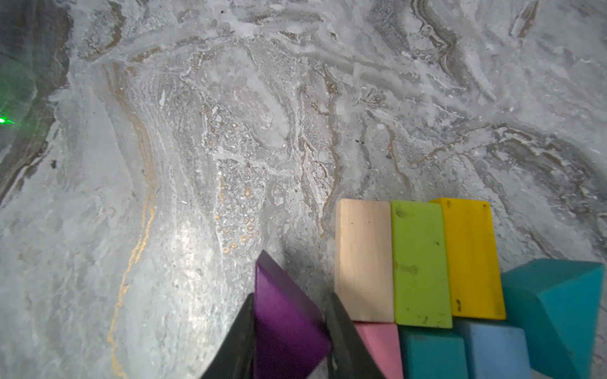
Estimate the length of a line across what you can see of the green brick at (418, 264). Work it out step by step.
Real span ~ 3.0 cm
Edges: (393, 265), (447, 263)
Span in the image = sqrt((447 - 393)**2 + (265 - 263)**2) = 54 px
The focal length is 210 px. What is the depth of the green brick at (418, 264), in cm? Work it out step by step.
Distance = focal length * real span / span in the image = 210 * 3.0 / 54 = 11.7 cm
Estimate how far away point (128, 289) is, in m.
0.12
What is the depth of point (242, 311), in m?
0.08
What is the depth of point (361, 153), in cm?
14.3
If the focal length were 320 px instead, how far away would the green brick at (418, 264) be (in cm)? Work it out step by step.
Distance = focal length * real span / span in the image = 320 * 3.0 / 54 = 17.8 cm
